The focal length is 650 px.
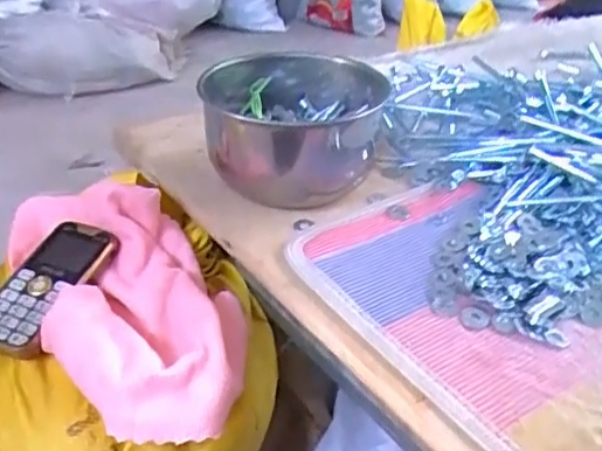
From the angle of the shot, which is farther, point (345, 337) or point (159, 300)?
point (159, 300)

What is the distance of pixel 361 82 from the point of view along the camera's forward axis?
0.671m

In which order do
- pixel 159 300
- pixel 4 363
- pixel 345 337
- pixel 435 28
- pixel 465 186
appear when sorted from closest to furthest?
pixel 345 337 → pixel 4 363 → pixel 159 300 → pixel 465 186 → pixel 435 28

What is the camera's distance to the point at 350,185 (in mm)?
582

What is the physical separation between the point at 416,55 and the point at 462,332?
0.615 m

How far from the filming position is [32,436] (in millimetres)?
461

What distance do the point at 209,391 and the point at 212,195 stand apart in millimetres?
200

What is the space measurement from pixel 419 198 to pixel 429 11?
1.119 m

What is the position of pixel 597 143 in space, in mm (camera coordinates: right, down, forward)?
(275, -76, 603)

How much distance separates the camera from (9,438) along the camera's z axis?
467 millimetres

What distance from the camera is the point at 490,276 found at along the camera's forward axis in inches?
19.11

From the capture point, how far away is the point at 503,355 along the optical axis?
423mm

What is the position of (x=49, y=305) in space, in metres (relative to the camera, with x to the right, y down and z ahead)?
(-0.191, 0.061, 0.495)

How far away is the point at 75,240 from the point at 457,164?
0.361m

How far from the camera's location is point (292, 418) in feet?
1.966

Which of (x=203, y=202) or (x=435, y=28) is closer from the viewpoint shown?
(x=203, y=202)

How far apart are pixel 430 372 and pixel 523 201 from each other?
0.234 m

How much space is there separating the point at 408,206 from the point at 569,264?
148mm

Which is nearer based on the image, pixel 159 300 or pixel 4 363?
pixel 4 363

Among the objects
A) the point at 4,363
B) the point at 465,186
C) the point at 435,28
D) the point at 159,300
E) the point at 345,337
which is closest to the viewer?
the point at 345,337

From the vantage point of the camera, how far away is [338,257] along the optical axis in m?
0.513

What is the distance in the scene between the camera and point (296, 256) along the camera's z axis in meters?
0.507

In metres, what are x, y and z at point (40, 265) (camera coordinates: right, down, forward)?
(-0.212, 0.033, 0.530)
